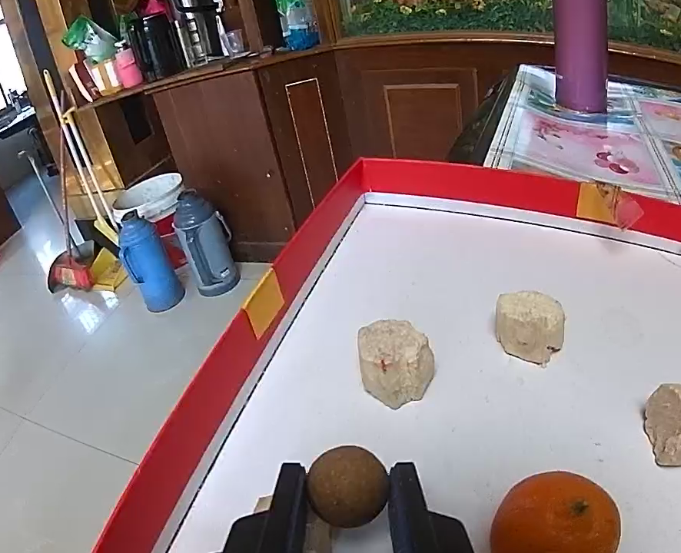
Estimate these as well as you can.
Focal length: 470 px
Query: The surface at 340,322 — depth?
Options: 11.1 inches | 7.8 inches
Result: 7.8 inches
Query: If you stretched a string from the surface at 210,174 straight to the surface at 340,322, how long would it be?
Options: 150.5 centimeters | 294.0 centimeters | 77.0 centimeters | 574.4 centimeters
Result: 150.5 centimeters
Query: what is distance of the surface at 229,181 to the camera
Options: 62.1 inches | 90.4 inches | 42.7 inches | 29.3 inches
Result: 62.1 inches
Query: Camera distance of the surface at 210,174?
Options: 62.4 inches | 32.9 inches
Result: 62.4 inches
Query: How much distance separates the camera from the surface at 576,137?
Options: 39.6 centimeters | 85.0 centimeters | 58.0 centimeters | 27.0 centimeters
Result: 39.6 centimeters
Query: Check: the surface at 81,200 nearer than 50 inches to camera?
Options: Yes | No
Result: No
